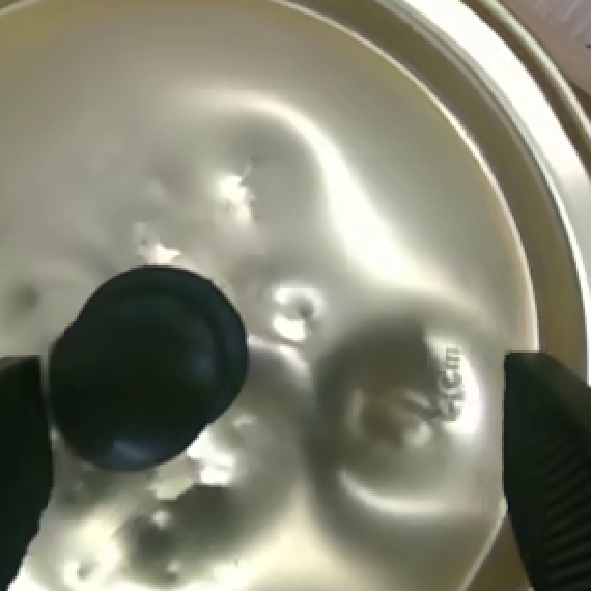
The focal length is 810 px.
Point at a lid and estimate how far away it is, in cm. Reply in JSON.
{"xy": [71, 75], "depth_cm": 13.8}
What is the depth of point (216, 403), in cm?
11.3
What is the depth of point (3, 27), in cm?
13.8
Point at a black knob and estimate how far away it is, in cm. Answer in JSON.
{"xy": [150, 363], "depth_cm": 10.7}
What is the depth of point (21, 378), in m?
0.11
